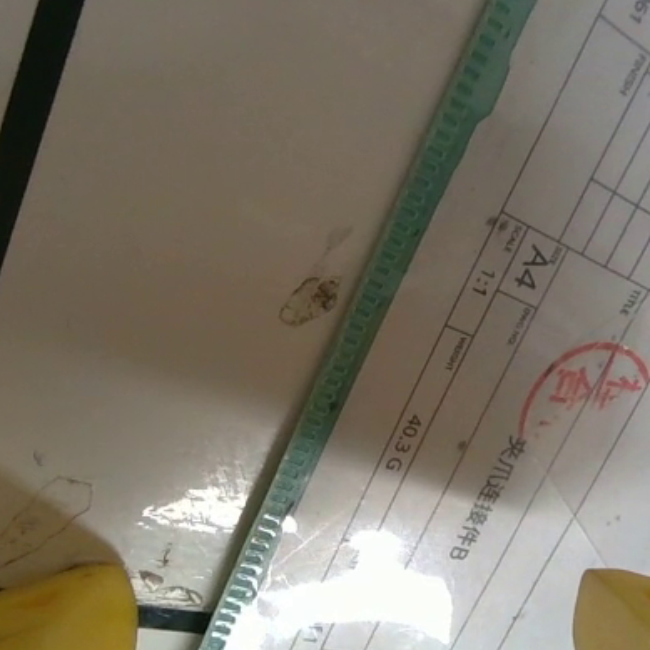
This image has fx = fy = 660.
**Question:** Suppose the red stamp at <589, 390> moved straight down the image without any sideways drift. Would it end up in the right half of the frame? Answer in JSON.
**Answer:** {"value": "yes"}

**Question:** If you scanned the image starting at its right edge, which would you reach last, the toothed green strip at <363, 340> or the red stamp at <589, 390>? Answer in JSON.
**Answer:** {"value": "the toothed green strip"}

